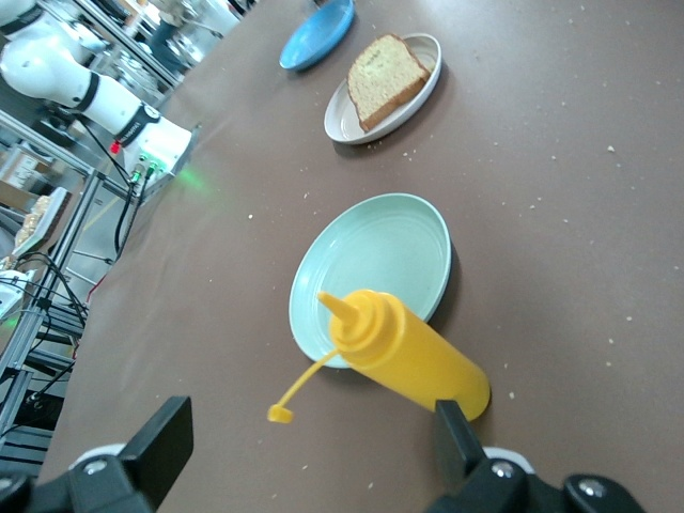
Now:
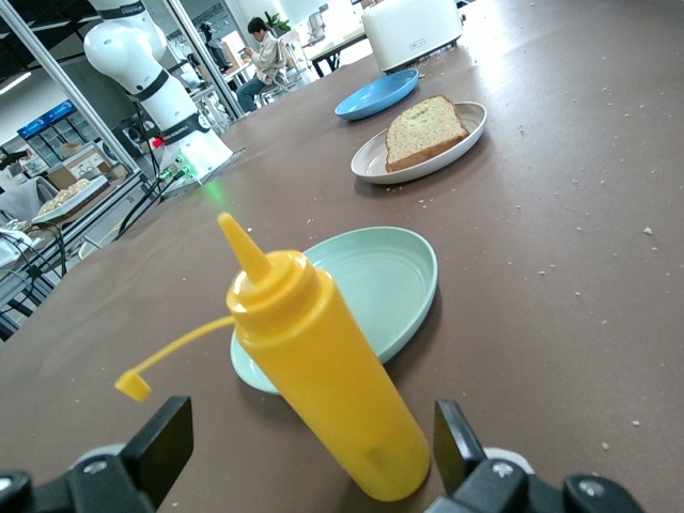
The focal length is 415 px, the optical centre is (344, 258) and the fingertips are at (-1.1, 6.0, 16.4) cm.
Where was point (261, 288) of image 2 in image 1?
[359, 330]
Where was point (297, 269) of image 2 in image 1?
[378, 307]
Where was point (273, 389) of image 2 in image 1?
[347, 364]
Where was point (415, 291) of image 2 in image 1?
[431, 247]
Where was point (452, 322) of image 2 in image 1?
[470, 268]
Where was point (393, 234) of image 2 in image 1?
[395, 200]
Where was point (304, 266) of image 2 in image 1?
[381, 302]
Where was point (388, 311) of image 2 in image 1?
[415, 270]
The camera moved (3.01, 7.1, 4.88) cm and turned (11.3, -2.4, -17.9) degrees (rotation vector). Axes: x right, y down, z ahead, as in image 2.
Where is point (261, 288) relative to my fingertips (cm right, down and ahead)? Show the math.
Match in image 1: (359, 330)
Lens distortion: small
With the camera's turn undone = (359, 330) rotated by (-11.3, 2.4, 17.9) degrees = (340, 421)
Shift in y = 421 − 288 = 133 px
Pixels from centre = 421 − 258 = 163 px
Depth = (focal length × move down − pixels from centre × move ahead) / shift = (415 × 7.1 − 163 × 4.88) / 133 = (2946.5 − 795.44) / 133 = 2151.06 / 133 = 16.2 cm
Right of the camera = (x − centre x) × depth / focal length = (261 − 344) × 16.2 / 415 = -3.2 cm
Down from the camera = (y − centre y) × depth / focal length = (288 − 258) × 16.2 / 415 = 1.2 cm
Offset = (right, down, depth) − fingertips = (-3.2, 1.2, 16.2) − (-1.1, 6.0, 16.4) = (-2.1, -4.8, -0.2) cm
Would the fingertips close on that exact spot? no
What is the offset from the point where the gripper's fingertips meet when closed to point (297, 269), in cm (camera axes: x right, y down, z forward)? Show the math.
Match in image 1: (378, 307)
Lens distortion: small
With the camera's turn undone = (378, 307) rotated by (-11.3, 2.4, 17.9) degrees = (367, 404)
Shift in y = 404 − 269 = 135 px
Pixels from centre = 404 − 258 = 146 px
Depth = (focal length × move down − pixels from centre × move ahead) / shift = (415 × 7.1 − 146 × 4.88) / 135 = (2946.5 − 712.48) / 135 = 2234.02 / 135 = 16.5 cm
Right of the camera = (x − centre x) × depth / focal length = (297 − 344) × 16.5 / 415 = -1.9 cm
Down from the camera = (y − centre y) × depth / focal length = (269 − 258) × 16.5 / 415 = 0.4 cm
Offset = (right, down, depth) − fingertips = (-1.9, 0.4, 16.5) − (-1.1, 6.0, 16.4) = (-0.8, -5.6, 0.1) cm
Would the fingertips close on that exact spot? no
